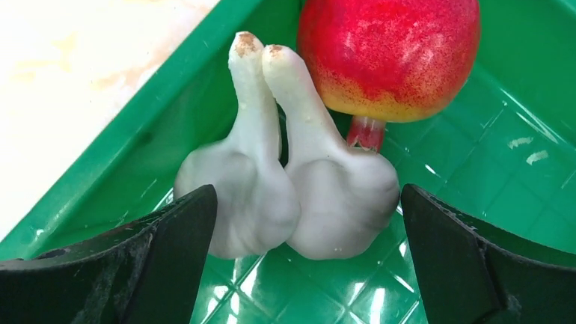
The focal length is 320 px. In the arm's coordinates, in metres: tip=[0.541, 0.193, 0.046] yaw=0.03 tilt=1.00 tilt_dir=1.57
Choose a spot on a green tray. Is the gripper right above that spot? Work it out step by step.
Green tray: at (521, 155)
Spot straight below the gripper: (308, 191)
Offset right in the picture ~ 0.116 m
Offset up in the picture ~ 0.020 m
Picture right, in the arm's axes = (cos(yaw), sin(yaw)) = (cos(0.03), sin(0.03)) = (1.000, 0.030)
Picture up, in the arm's axes = (-sin(yaw), cos(yaw)) = (-0.030, 1.000)
Move = offset right * picture right + offset up * picture up = 0.116 * (1.000, 0.030) + 0.020 * (-0.030, 1.000) = (0.115, 0.023) m
Goal = tip + move = (0.541, 0.193) + (0.115, 0.023) = (0.656, 0.216) m
Length of the move = sqrt(0.115**2 + 0.023**2) = 0.117 m
Lined up (within 0.02 m)? 0.117 >= 0.02, so no
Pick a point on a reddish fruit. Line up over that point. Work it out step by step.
Reddish fruit: at (388, 34)
Spot straight below the gripper: (308, 191)
Offset right in the picture ~ 0.025 m
Offset up in the picture ~ 0.051 m
Picture right, in the arm's axes = (cos(yaw), sin(yaw)) = (cos(0.03), sin(0.03)) = (1.000, 0.030)
Picture up, in the arm's axes = (-sin(yaw), cos(yaw)) = (-0.030, 1.000)
Move = offset right * picture right + offset up * picture up = 0.025 * (1.000, 0.030) + 0.051 * (-0.030, 1.000) = (0.023, 0.052) m
Goal = tip + move = (0.541, 0.193) + (0.023, 0.052) = (0.564, 0.245) m
Length of the move = sqrt(0.023**2 + 0.052**2) = 0.057 m
Lined up before moving (within 0.02 m)? 0.057 >= 0.02, so no
